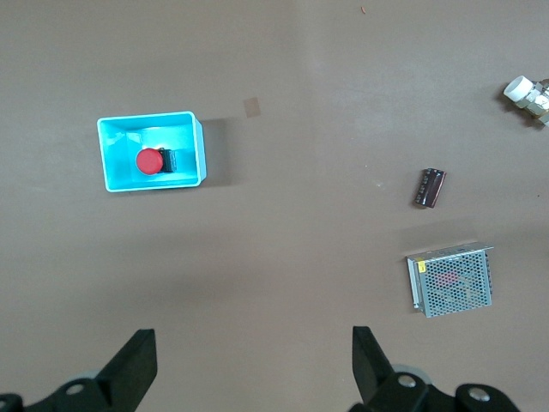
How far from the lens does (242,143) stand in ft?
1.820

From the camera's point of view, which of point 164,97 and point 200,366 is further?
point 200,366

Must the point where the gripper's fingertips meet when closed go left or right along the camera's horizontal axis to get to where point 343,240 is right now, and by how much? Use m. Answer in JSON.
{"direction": "right", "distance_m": 0.125}

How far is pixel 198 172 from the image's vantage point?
19.64 inches

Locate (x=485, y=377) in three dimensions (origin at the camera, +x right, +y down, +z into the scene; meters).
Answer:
(0.381, 0.305, 0.601)

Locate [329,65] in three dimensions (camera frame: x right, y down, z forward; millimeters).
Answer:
(85, -232, 534)

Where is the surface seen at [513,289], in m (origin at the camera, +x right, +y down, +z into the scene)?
(0.414, 0.140, 0.578)

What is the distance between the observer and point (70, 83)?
0.548 meters

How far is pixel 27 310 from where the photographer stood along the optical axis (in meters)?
0.604

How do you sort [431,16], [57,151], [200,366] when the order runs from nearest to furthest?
[431,16] < [57,151] < [200,366]

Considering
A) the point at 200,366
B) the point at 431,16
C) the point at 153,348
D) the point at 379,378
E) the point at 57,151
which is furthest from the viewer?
the point at 200,366

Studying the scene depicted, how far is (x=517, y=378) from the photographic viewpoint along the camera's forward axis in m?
0.600

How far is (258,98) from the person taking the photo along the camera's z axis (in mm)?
544

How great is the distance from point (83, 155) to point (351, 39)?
1.590 feet

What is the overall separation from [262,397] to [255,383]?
33 millimetres

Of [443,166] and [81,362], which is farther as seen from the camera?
[81,362]

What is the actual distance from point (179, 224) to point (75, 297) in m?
0.240

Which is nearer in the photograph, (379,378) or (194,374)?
(379,378)

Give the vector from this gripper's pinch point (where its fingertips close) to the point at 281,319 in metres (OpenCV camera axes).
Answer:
(0.019, 0.135, 0.431)

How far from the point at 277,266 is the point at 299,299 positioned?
0.073 metres

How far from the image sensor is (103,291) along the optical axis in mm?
596

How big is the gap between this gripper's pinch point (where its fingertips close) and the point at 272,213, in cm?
40.9

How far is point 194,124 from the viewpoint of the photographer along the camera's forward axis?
0.489 metres

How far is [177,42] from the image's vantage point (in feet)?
1.755

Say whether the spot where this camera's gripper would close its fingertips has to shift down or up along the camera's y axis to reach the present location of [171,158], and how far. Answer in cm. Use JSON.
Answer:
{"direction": "up", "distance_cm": 14.6}

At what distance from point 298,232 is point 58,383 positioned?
53.6 cm

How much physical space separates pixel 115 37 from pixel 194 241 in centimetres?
35.9
